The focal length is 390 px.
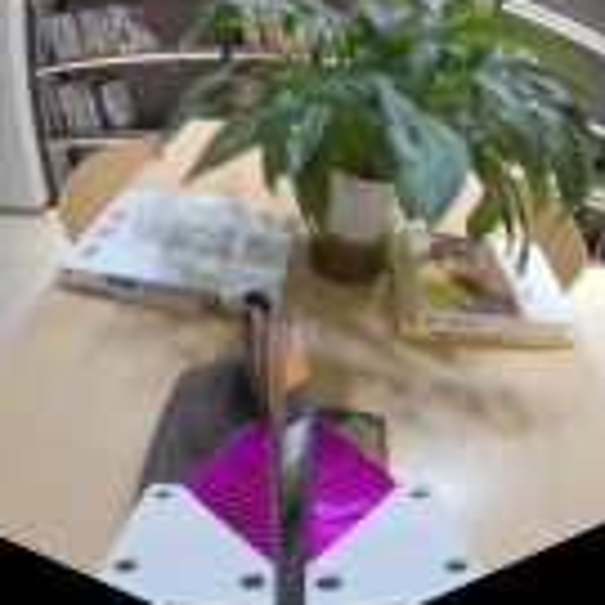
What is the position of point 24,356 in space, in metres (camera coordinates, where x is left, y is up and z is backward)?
(0.282, -0.062, -0.325)

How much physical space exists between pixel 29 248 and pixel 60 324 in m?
1.652

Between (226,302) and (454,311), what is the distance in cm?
22.7

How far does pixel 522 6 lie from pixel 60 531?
6.455 feet

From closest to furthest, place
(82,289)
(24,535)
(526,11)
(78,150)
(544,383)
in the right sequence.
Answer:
(24,535) < (544,383) < (82,289) < (526,11) < (78,150)

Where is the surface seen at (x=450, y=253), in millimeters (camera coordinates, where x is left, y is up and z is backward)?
(-177, 56, -444)

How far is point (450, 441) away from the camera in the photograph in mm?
310

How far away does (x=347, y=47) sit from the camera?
27.1cm

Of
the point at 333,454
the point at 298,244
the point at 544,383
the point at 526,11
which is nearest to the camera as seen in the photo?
the point at 333,454

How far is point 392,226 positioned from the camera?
42.2 cm

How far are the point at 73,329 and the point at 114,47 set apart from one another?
5.554ft

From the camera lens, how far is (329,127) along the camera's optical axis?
0.816 ft

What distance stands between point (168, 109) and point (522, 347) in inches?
76.87

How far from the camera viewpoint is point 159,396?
1.050 ft

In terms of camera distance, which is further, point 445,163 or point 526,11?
point 526,11

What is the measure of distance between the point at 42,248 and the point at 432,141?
191.8 cm

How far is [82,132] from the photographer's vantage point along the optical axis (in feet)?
5.383

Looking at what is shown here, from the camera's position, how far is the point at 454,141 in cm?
23.3

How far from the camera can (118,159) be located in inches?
29.23

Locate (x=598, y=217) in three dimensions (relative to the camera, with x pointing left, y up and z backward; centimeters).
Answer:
(-193.0, 49.4, -194.7)

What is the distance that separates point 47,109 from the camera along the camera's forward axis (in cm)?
156.2

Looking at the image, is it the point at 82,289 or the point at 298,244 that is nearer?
the point at 82,289

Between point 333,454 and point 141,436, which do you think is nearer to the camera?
point 333,454
